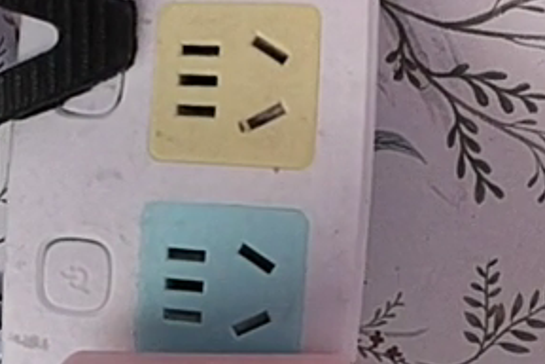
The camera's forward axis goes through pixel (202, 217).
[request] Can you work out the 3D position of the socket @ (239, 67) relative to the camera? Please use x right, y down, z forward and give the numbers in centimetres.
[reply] 0.7, -3.0, 12.7
